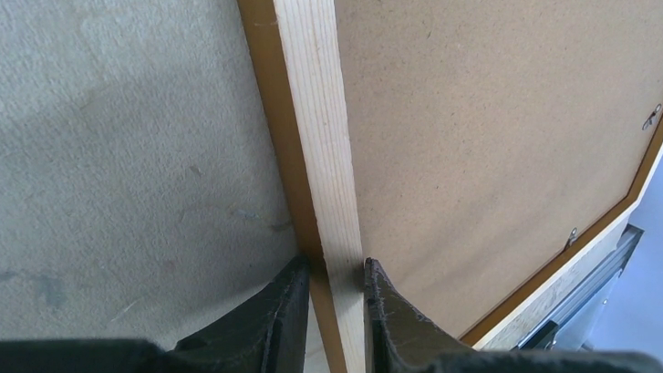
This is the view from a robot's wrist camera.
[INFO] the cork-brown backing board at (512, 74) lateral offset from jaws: Right: 7 centimetres.
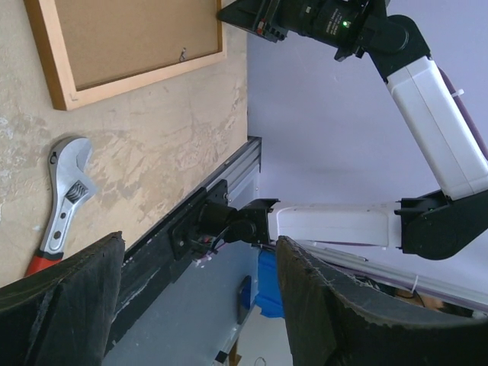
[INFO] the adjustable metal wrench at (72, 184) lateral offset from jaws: Left: 14 centimetres.
